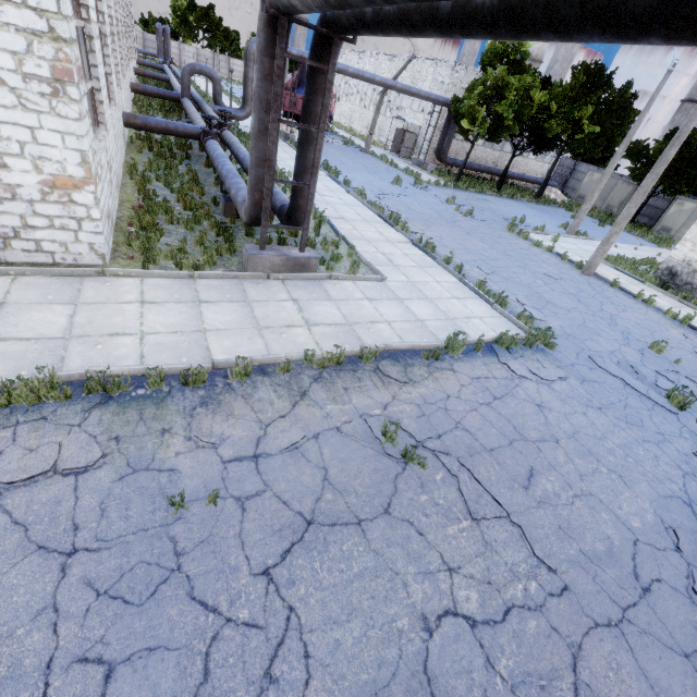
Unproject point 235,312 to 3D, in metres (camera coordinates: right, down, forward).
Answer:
(-2.30, -0.74, 7.11)

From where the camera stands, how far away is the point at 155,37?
202ft

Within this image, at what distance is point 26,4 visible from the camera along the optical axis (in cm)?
489

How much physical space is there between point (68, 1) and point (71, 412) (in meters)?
6.43

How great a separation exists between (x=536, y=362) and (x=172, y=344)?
789 centimetres

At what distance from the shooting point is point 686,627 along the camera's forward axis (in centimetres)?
414

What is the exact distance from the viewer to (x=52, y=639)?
9.36 ft

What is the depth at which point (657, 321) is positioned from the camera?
12844 millimetres

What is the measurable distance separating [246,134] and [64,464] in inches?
953

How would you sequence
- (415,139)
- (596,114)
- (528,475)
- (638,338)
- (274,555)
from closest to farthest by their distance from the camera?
(274,555)
(528,475)
(638,338)
(596,114)
(415,139)

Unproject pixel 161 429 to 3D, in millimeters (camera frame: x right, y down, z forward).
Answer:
(-2466, 1071, 4602)

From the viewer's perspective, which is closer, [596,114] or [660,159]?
[660,159]

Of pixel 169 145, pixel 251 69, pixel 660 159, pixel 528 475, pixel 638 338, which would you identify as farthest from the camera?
pixel 251 69

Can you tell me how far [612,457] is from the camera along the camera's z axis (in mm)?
6250

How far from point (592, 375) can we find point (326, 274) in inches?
278

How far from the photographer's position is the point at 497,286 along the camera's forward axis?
11.8 meters

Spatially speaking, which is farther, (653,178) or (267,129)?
(653,178)

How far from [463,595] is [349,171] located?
2315 cm

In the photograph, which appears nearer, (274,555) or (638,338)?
(274,555)

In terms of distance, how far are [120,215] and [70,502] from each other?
8.44 metres

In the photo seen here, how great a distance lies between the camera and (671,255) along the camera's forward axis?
53.9 ft

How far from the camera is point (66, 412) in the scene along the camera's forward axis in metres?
4.45

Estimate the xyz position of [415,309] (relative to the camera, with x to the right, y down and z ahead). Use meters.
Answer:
(1.74, -1.01, 9.06)
